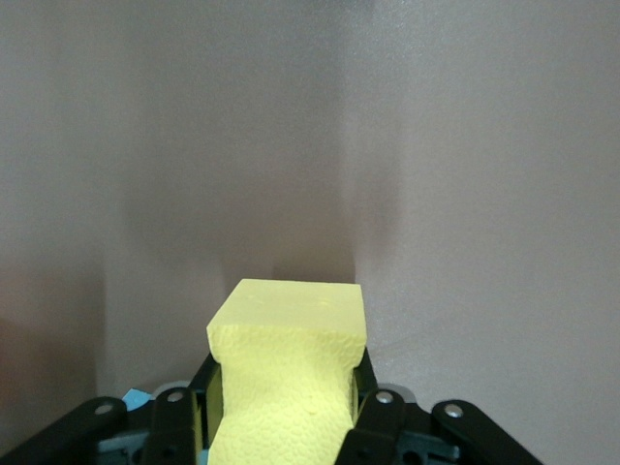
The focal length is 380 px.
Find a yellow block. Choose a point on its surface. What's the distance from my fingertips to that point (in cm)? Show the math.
Where the fingertips would meet: pixel (289, 378), depth ≈ 16.4 cm
Yellow block: pixel (287, 339), depth ≈ 13.3 cm
Ahead = object depth − fingertip depth = 13.3 − 16.4 = -3.1 cm
Right of the fingertips ≈ 0.1 cm
Down from the fingertips ≈ -2.6 cm
Total distance = √(ahead² + right² + down²) = √((-3.1)² + 0.1² + (-2.6)²) = 4.0 cm
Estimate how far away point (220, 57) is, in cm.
18.9
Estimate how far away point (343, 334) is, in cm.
13.2
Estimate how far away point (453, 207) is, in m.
0.20
